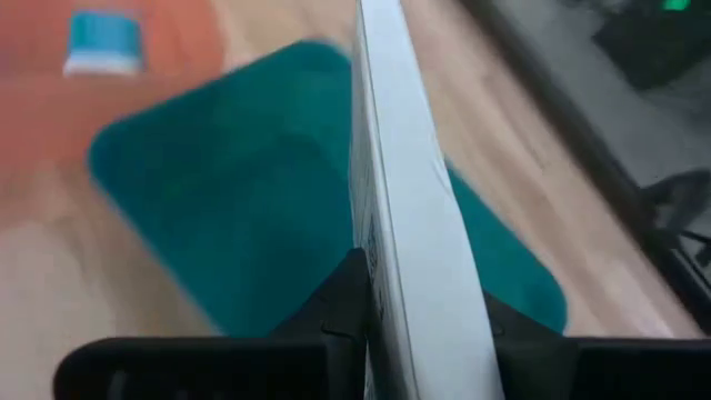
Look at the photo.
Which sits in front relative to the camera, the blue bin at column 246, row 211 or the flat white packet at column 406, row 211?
flat white packet

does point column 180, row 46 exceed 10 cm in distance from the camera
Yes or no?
yes

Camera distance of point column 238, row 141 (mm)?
192

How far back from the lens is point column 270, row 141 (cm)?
20.8

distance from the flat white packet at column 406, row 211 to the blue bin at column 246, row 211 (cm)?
15.2

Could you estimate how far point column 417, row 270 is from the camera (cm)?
6.1

